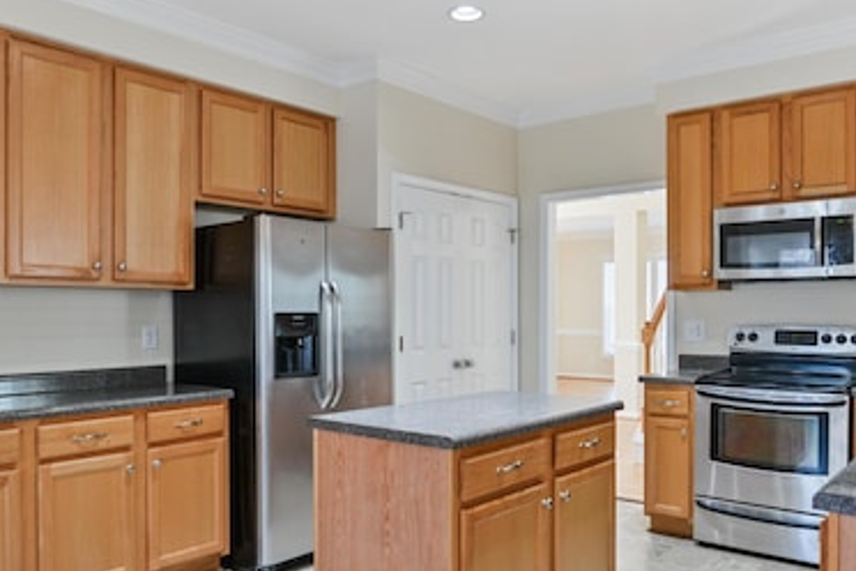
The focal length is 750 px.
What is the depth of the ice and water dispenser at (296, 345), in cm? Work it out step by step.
Edge pixels: (296, 312), (296, 378)
Physical size ~ 31.9 cm
Size in pixels = 378 - 312 = 66 px
Depth = focal length * physical size / size in pixels = 750 * 31.9 / 66 = 362.5 cm
